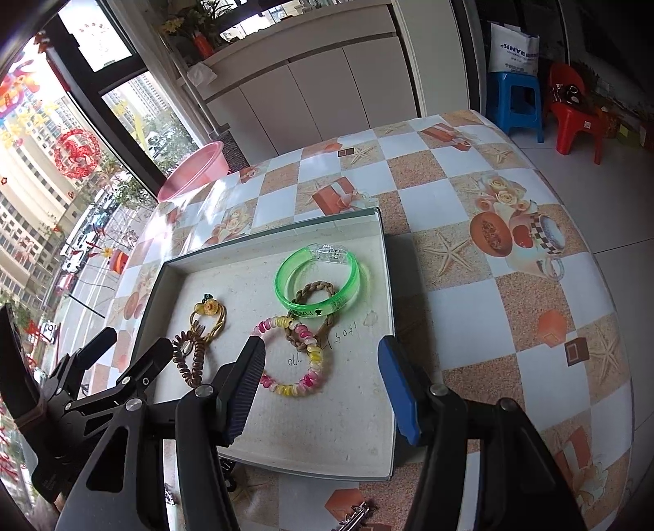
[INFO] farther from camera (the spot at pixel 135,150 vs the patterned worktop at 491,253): the spot at pixel 135,150
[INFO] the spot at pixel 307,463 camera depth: 0.151 metres
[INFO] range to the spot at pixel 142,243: 0.428 metres
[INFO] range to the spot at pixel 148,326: 0.264 metres
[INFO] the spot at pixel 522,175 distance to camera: 0.206 metres
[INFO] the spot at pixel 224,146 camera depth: 1.146 metres
